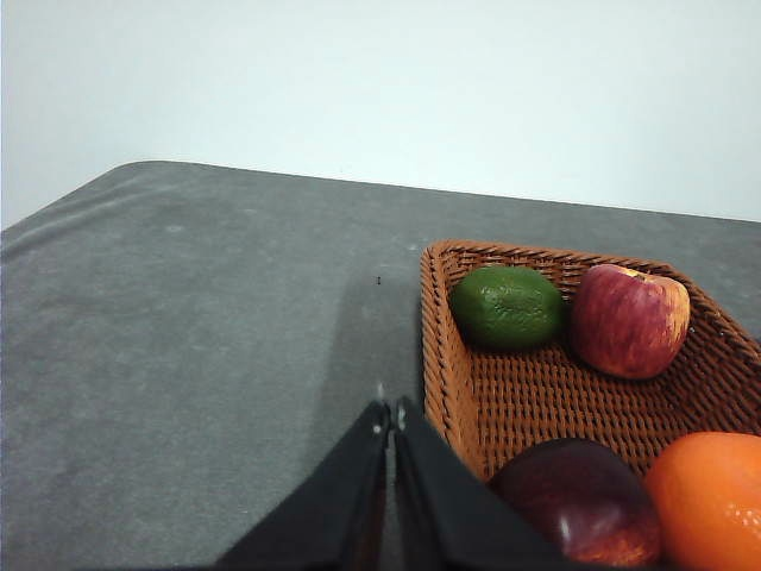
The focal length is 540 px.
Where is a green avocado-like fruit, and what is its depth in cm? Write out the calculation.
Pixel: (508, 307)
Endpoints: (507, 265), (507, 351)
Size in pixels = 351 − 265 = 86 px
Real size ≈ 5.8 cm
Depth = focal length × real size ÷ size in pixels = 540 × 5.8 ÷ 86 = 36.4 cm
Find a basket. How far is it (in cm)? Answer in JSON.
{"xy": [446, 358], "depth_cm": 27.3}
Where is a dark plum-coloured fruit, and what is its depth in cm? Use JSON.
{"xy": [577, 501], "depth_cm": 19.4}
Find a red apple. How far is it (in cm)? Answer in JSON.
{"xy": [630, 319], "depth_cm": 33.1}
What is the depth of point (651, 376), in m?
0.346
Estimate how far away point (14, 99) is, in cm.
68.9
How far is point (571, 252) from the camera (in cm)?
42.0
